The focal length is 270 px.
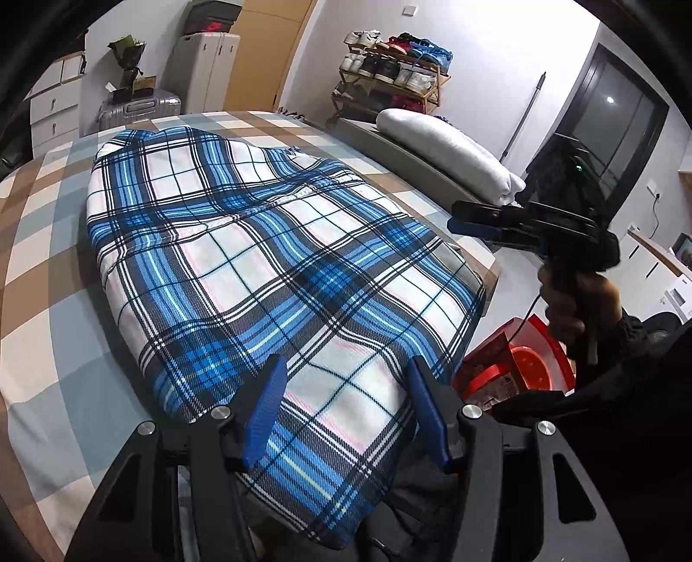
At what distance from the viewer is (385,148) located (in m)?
0.426

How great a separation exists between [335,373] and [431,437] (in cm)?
5.5

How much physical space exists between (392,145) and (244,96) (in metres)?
1.975

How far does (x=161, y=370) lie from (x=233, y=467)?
2.30 inches

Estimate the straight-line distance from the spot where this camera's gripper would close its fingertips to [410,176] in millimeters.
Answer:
397

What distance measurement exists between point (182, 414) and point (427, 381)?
10.1 centimetres

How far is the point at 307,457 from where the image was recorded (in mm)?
91

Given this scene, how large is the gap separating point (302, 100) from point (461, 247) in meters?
2.223

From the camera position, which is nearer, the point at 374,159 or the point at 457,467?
the point at 457,467

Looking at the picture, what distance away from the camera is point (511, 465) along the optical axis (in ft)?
0.199

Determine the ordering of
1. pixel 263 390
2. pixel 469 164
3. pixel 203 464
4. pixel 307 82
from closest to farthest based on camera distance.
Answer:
pixel 203 464, pixel 263 390, pixel 469 164, pixel 307 82

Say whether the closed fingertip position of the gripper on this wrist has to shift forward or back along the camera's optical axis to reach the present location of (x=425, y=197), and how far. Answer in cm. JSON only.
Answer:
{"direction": "forward", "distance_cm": 26.1}

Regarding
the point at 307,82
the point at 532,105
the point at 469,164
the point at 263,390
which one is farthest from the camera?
the point at 307,82

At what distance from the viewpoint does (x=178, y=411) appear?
0.088m

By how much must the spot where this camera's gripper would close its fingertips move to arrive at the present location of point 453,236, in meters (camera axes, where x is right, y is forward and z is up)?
(0.143, 0.211, 0.119)

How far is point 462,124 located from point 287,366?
4.923 ft

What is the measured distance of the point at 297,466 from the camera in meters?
0.087

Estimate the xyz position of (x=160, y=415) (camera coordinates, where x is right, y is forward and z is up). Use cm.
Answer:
(-9.2, 9.7, -5.7)

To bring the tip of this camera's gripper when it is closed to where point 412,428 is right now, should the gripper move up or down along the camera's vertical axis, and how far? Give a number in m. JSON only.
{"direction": "down", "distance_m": 0.027}

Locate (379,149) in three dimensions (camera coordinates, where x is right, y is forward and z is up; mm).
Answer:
(56, 439, 274)

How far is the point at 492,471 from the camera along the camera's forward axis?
0.161 feet

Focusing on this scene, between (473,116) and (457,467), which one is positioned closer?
(457,467)

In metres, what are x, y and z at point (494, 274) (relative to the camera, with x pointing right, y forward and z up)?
(0.194, 0.319, 0.031)

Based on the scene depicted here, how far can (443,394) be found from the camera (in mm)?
88

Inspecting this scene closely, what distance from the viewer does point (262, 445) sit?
0.253 ft

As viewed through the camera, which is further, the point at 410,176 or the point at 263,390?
the point at 410,176

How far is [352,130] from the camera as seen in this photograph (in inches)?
17.92
